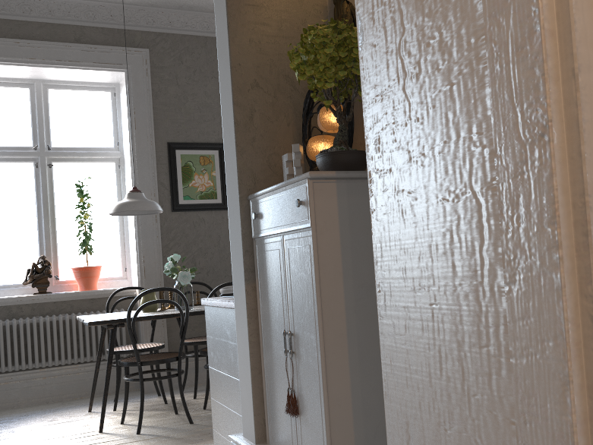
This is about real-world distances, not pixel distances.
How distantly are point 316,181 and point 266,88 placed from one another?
0.81 metres

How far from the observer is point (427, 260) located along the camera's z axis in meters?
0.81

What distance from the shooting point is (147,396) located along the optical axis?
5.68 meters

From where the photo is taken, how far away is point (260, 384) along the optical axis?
2726 mm

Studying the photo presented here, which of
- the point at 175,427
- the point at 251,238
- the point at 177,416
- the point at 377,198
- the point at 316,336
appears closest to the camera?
the point at 377,198

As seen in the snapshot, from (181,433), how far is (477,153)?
392 cm

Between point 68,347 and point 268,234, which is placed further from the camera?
point 68,347

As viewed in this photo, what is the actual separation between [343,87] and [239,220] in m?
0.70

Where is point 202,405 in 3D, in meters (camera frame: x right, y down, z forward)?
(-0.70, 1.37, 5.09)

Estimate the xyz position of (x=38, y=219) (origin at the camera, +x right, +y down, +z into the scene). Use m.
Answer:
(-2.22, -0.02, 6.04)

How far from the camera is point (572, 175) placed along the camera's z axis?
1.97ft

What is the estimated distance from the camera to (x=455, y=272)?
0.75 meters

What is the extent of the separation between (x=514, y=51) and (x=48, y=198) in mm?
5910

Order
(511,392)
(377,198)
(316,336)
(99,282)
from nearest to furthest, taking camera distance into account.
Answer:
1. (511,392)
2. (377,198)
3. (316,336)
4. (99,282)

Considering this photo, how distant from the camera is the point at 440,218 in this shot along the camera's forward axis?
78cm

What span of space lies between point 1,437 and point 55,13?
3387 mm

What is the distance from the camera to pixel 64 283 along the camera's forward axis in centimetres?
608

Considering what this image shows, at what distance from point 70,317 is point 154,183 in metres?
1.33

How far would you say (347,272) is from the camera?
2192 millimetres

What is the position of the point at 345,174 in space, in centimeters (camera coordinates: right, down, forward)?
(16, -16, 220)

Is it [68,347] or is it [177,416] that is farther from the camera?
[68,347]

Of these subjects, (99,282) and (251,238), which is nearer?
(251,238)

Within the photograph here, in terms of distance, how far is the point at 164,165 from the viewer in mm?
6074
